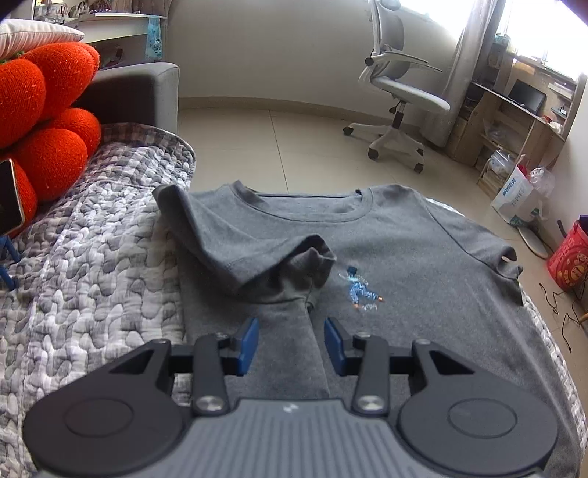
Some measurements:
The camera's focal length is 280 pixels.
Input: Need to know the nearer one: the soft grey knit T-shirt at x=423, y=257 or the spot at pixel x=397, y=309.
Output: spot at pixel x=397, y=309
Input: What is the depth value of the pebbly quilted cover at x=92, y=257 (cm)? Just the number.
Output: 21.1
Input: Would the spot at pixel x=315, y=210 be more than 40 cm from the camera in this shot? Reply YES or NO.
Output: NO
